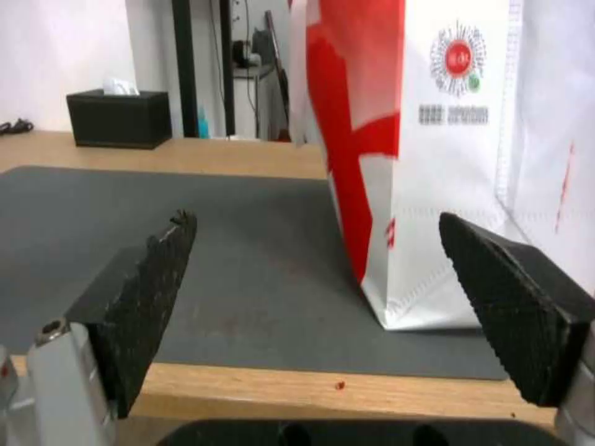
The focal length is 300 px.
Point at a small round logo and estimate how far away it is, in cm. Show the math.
Position in the image: (457, 56)
Edges: (431, 59), (484, 59)
Span in the image = 484 - 431 = 53 px
Physical span: about 4.4 cm
Depth = focal length * physical span / span in the image = 300 * 4.4 / 53 = 24.9 cm
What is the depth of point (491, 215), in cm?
27.2
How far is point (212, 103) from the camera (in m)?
1.458
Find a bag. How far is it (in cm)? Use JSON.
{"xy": [453, 106], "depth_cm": 25.8}
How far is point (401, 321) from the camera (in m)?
0.313
